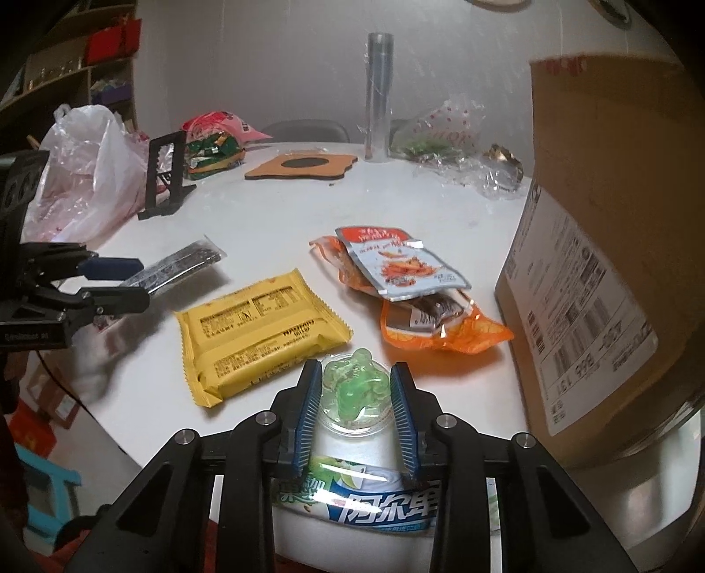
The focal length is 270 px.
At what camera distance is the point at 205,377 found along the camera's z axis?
0.12m

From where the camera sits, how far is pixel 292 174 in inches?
16.42

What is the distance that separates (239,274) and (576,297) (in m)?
0.23

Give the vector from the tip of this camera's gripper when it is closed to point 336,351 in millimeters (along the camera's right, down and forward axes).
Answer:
(-10, -6, 30)

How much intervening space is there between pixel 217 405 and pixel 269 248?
159 millimetres

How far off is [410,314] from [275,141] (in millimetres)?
992

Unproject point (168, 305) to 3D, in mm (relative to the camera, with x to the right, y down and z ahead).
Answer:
(-148, 5, 184)

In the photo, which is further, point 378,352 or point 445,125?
point 445,125

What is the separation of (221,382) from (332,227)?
204 mm

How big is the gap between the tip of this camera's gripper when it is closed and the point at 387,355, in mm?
35

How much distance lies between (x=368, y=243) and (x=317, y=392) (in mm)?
143

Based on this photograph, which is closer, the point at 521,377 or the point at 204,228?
the point at 521,377

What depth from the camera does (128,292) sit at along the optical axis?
13.3 cm

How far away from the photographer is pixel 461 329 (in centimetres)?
15.7

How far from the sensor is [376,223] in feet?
0.95

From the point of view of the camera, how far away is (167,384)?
0.13 m

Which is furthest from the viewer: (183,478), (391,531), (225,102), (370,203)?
(225,102)

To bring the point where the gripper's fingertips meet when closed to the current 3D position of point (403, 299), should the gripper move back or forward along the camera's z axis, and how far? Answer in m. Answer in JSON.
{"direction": "forward", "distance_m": 0.023}

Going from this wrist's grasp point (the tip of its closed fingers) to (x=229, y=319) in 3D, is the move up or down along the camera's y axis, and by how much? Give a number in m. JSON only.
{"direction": "up", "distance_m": 0.024}

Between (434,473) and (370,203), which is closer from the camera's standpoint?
(434,473)

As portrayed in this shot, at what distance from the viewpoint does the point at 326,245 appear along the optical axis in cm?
24.0

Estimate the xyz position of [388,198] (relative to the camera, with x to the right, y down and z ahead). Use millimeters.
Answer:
(51, -139, 352)

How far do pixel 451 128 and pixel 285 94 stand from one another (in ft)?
3.11

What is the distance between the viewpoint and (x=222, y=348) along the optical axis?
0.443ft

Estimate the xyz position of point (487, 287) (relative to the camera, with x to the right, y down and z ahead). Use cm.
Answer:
(11.6, -1.0, 21.1)

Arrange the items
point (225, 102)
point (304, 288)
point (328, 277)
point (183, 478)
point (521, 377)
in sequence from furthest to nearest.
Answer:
1. point (225, 102)
2. point (328, 277)
3. point (304, 288)
4. point (521, 377)
5. point (183, 478)

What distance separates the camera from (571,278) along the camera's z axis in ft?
0.32
